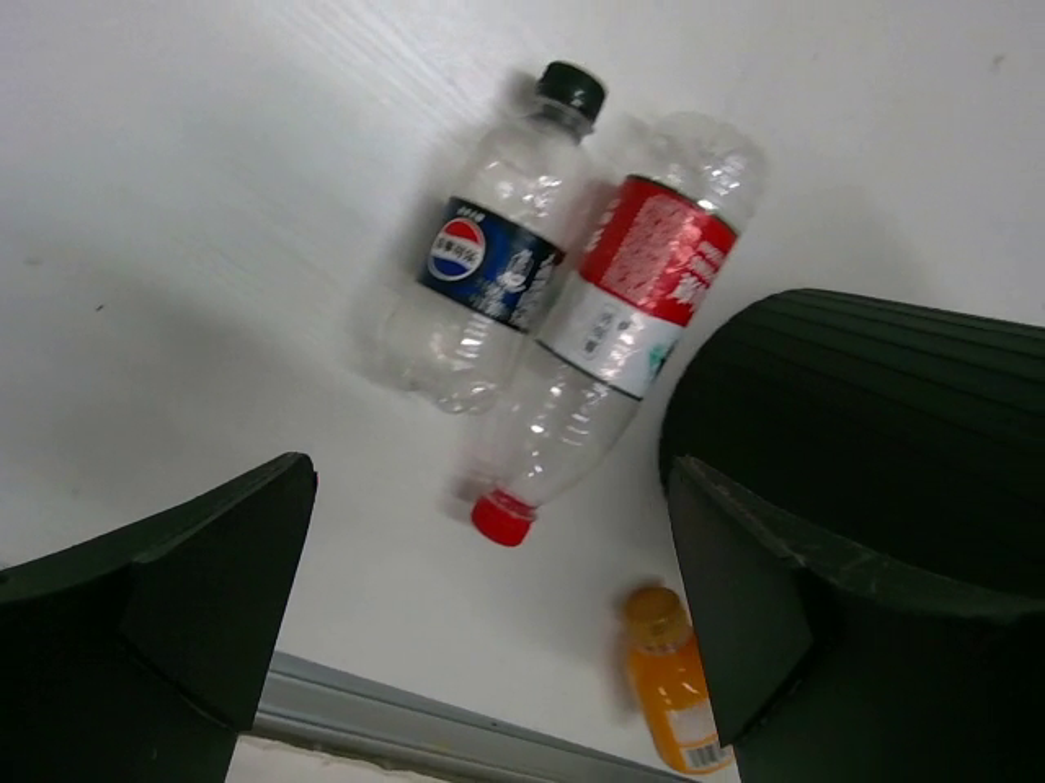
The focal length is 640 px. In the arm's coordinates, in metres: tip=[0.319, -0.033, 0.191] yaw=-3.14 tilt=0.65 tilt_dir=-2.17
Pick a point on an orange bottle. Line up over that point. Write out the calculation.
Orange bottle: pixel (665, 669)
Going straight down, the gripper lands at: (353, 309)
Gap right in the picture ≈ 0.171 m
Gap up in the picture ≈ -0.242 m
Picture right, in the arm's axes = (cos(yaw), sin(yaw)) = (cos(-3.14), sin(-3.14)) = (-1.000, -0.002)
Picture up, in the arm's axes = (-sin(yaw), cos(yaw)) = (0.002, -1.000)
Move = gap right × picture right + gap up × picture up = 0.171 × (-1.000, -0.002) + (-0.242) × (0.002, -1.000) = (-0.171, 0.242) m
New position = tip + move = (0.319, -0.033) + (-0.171, 0.242) = (0.148, 0.209) m
Length of the move = √((-0.171)² + 0.242²) = 0.296 m
Already lined up (within 0.02 m)? 0.296 ≥ 0.02, so no
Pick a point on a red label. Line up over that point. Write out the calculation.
Red label: pixel (655, 253)
Going straight down, the gripper lands at: (353, 309)
Gap right in the picture ≈ 0.123 m
Gap up in the picture ≈ 0.028 m
Picture right, in the arm's axes = (cos(yaw), sin(yaw)) = (cos(-3.14), sin(-3.14)) = (-1.000, -0.002)
Picture up, in the arm's axes = (-sin(yaw), cos(yaw)) = (0.002, -1.000)
Move = gap right × picture right + gap up × picture up = 0.123 × (-1.000, -0.002) + 0.028 × (0.002, -1.000) = (-0.123, -0.028) m
New position = tip + move = (0.319, -0.033) + (-0.123, -0.028) = (0.196, -0.061) m
Length of the move = √((-0.123)² + (-0.028)²) = 0.126 m
Already lined up (within 0.02 m)? 0.126 ≥ 0.02, so no
